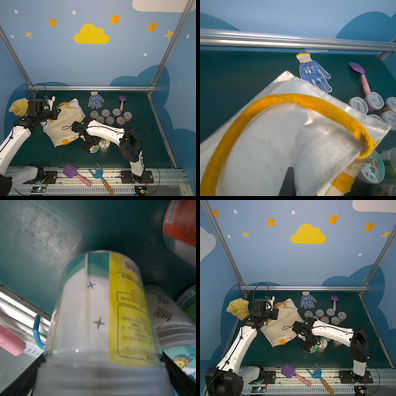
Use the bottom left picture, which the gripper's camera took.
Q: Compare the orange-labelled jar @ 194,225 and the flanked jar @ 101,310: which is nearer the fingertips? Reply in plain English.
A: When the orange-labelled jar @ 194,225 and the flanked jar @ 101,310 are compared by distance to the fingertips, the closer is the flanked jar.
